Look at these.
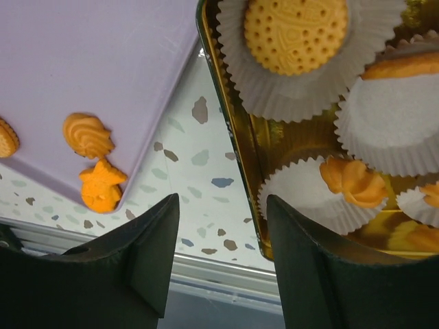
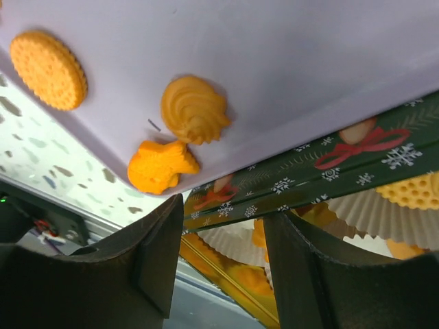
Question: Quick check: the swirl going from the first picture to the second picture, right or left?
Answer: right

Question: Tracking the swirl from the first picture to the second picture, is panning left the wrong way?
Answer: yes

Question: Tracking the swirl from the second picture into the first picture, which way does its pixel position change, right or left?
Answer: left

